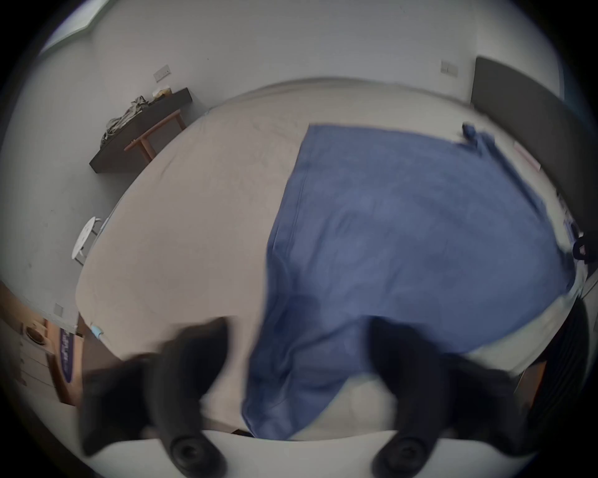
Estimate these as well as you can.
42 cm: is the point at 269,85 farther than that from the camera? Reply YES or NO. YES.
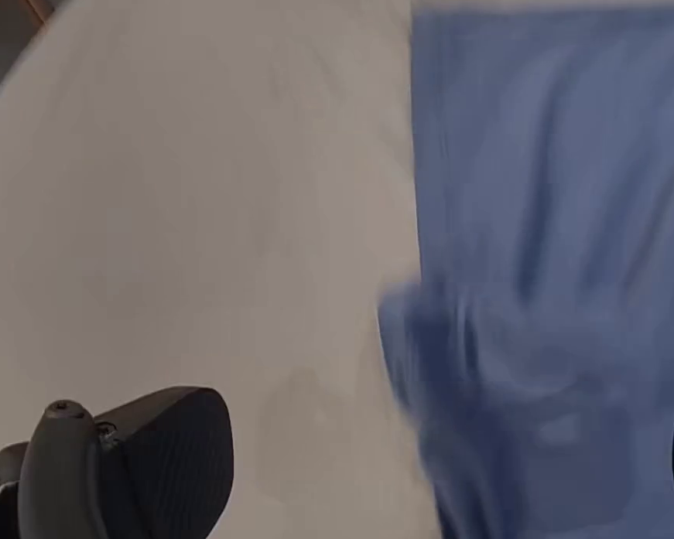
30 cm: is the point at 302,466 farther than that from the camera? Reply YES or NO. NO.
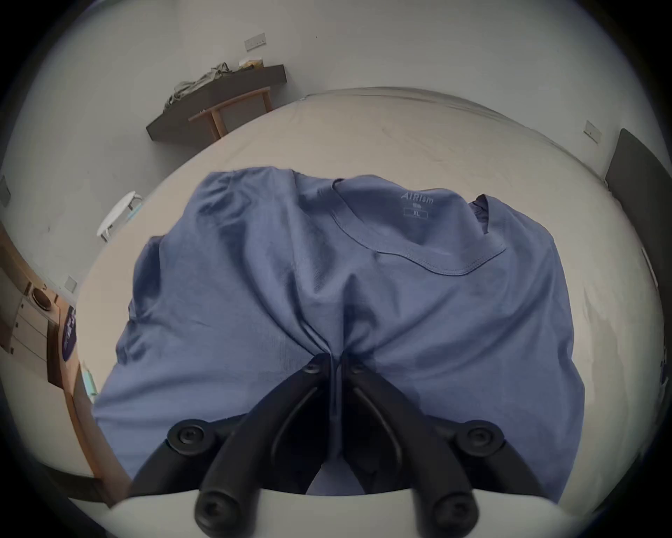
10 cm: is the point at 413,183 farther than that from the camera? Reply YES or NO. YES.
